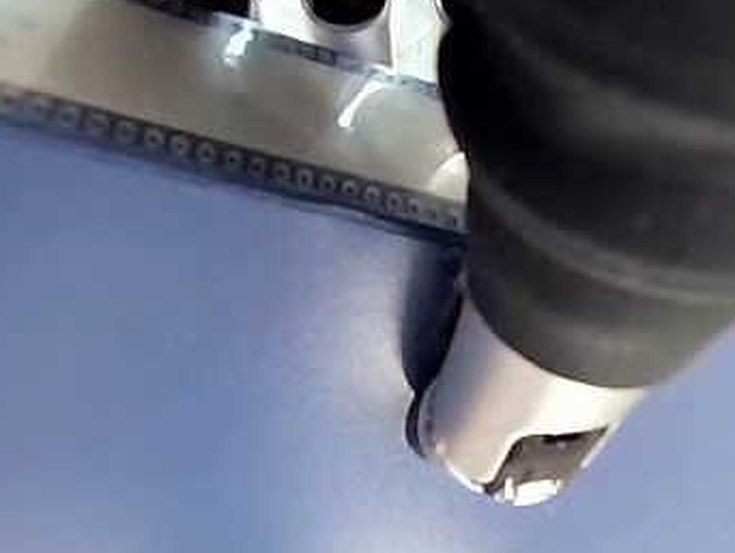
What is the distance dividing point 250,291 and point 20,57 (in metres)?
0.044

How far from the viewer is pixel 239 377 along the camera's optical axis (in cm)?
10.6

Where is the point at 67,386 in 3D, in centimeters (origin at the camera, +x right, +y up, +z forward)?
(-4.5, -1.7, 10.5)

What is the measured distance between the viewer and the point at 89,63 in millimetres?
98

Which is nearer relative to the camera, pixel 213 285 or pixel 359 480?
pixel 213 285

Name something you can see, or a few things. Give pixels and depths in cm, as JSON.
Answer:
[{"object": "blue cover", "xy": [56, 500], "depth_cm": 11.9}]

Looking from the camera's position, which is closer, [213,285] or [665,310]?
[665,310]

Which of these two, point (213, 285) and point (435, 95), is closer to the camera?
point (213, 285)

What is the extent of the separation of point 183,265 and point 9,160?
24mm

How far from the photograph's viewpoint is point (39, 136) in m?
0.085

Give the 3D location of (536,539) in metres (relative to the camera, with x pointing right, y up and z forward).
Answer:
(0.037, -0.057, 0.137)

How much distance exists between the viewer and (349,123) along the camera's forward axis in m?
0.107

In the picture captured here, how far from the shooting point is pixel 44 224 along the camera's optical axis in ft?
0.298

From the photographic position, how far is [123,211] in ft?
0.295

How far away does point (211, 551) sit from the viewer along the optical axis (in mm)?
131

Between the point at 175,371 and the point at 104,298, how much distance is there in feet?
0.052

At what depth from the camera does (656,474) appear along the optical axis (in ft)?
0.419

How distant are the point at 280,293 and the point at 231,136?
0.077ft
